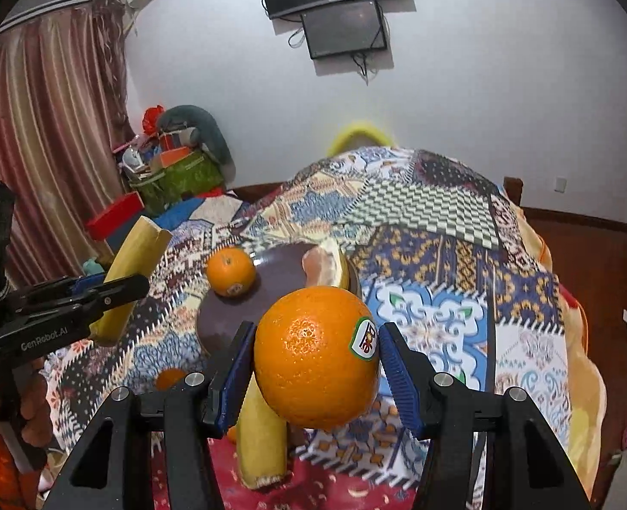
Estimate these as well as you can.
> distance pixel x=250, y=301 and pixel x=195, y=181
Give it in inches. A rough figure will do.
roughly 57 in
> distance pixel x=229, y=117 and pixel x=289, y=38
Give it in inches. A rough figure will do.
roughly 25 in
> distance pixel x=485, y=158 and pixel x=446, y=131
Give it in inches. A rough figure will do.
roughly 11 in
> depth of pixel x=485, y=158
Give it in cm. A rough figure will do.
roughly 115 cm
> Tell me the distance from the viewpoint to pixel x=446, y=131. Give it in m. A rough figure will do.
roughly 1.15 m
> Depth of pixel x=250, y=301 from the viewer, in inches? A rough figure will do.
roughly 12 in
